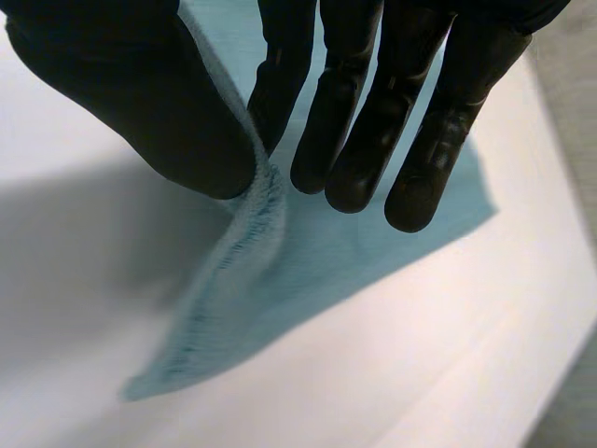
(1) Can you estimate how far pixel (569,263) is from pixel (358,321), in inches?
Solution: Roughly 17.5 in.
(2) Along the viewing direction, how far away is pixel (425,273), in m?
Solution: Somewhere near 0.370 m.
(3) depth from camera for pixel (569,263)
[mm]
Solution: The depth is 556 mm.
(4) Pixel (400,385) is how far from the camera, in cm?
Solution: I'd say 32.4 cm.
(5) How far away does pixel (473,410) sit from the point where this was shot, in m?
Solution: I'd say 0.374 m.
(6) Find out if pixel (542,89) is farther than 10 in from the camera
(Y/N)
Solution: Y.
